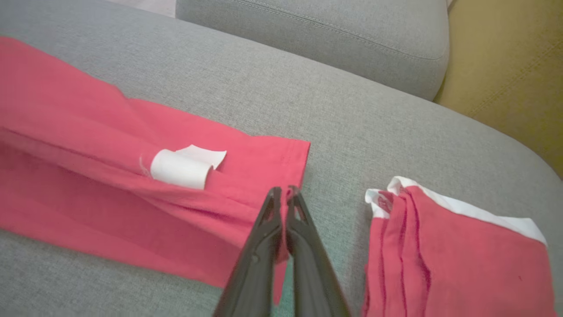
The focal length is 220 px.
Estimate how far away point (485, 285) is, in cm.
12.5
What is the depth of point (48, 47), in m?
0.213
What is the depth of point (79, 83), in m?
0.155
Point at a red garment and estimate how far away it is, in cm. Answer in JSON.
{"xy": [85, 135], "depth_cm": 10.8}
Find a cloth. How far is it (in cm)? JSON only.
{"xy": [458, 264], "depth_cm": 12.5}
